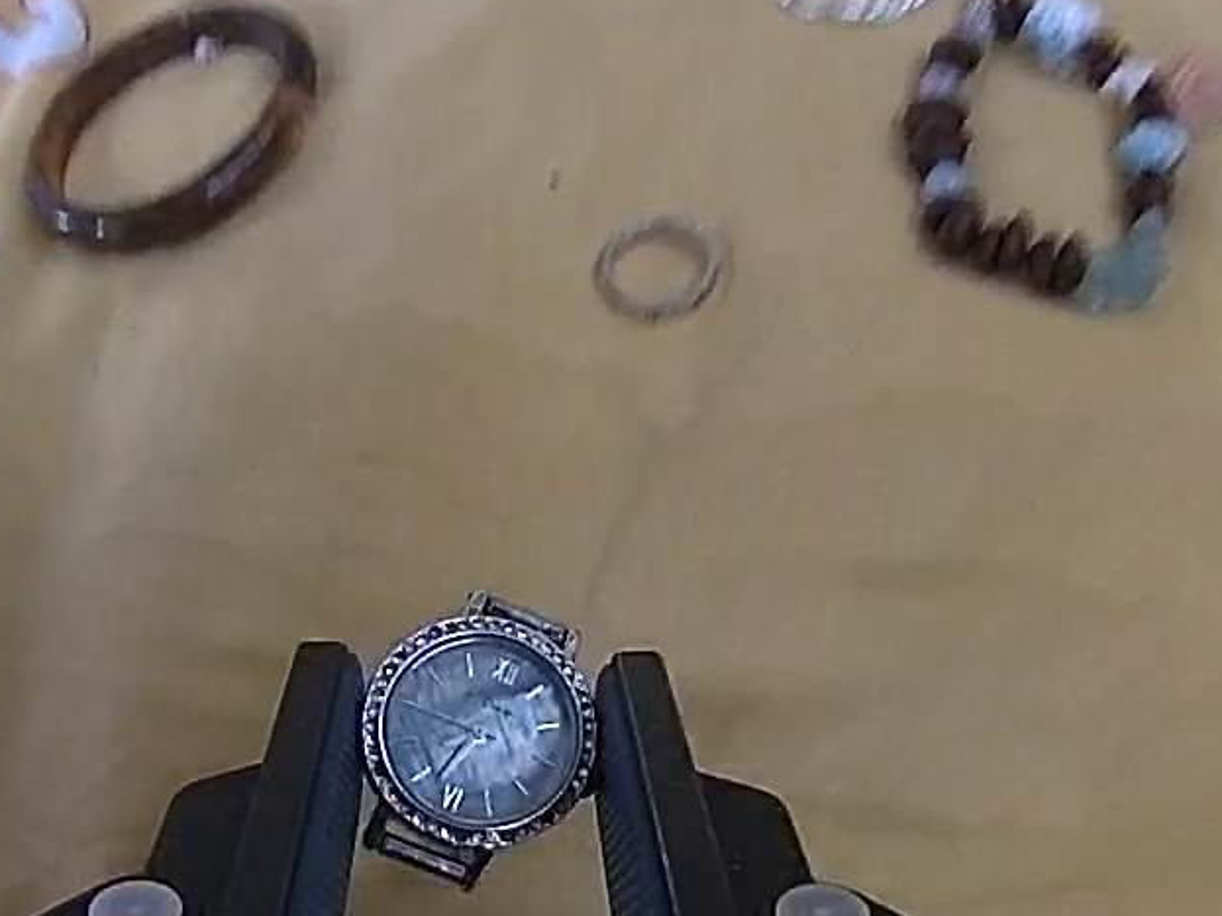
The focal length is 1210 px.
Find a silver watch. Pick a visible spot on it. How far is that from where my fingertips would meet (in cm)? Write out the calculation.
Where the fingertips would meet: at (487, 709), depth: about 12.9 cm
Silver watch: at (481, 740), depth: about 12.4 cm
Ahead = object depth - fingertip depth = 12.4 - 12.9 = -0.5 cm
Right of the fingertips: about -0.1 cm
Down from the fingertips: about 0.2 cm
Straight-line distance = sqrt(ahead^2 + right^2 + down^2) = sqrt((-0.5)^2 + (-0.1)^2 + 0.2^2) = 0.5 cm
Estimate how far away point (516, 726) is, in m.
0.124
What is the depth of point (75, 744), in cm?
18.9
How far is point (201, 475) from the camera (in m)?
0.216
